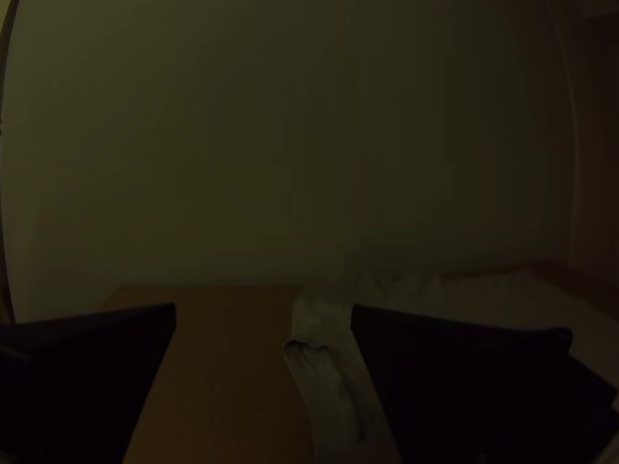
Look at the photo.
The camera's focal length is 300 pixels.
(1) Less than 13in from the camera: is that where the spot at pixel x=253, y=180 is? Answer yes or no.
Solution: No
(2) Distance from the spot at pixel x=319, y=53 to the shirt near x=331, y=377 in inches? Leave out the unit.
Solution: 22.8
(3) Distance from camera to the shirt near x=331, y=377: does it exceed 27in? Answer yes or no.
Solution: No
